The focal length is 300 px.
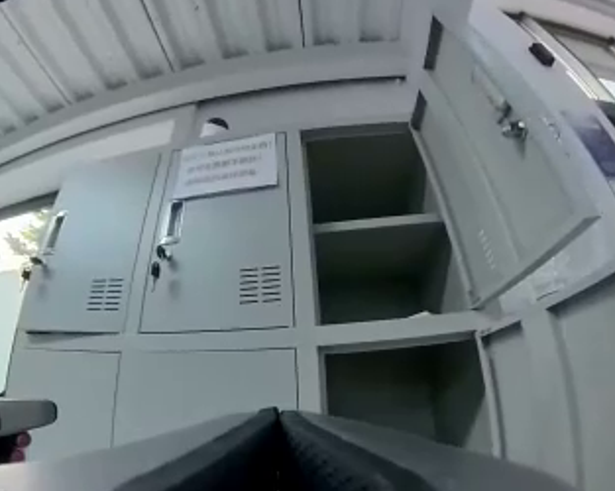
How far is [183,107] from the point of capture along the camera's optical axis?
1429mm

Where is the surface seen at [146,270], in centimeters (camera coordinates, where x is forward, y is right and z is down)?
(48.5, -28.8, 4.2)

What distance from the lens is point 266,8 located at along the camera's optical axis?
4.079 ft

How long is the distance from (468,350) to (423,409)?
0.293 meters

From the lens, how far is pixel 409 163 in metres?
0.720

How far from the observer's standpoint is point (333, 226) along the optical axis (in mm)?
565

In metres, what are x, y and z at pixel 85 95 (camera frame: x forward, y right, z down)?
(1.428, -1.324, -0.948)

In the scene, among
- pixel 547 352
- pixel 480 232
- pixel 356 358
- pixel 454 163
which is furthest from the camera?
pixel 356 358

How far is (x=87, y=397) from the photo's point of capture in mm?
375

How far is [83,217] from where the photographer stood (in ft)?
1.777

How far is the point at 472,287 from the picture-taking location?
431 mm

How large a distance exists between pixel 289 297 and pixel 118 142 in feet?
5.163

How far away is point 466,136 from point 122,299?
0.619 m

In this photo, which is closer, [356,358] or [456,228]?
[456,228]

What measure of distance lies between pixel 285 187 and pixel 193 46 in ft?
4.451

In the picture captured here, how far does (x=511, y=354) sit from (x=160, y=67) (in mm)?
1898

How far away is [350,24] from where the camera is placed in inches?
53.17

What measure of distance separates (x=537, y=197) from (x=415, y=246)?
0.362m

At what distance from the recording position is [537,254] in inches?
11.00

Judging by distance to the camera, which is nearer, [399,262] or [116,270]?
[116,270]

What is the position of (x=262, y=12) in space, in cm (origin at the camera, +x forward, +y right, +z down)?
(125.6, -19.7, -115.3)

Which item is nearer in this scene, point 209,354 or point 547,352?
point 547,352

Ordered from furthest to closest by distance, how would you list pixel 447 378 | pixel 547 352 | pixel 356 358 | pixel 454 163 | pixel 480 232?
pixel 356 358 → pixel 447 378 → pixel 454 163 → pixel 480 232 → pixel 547 352
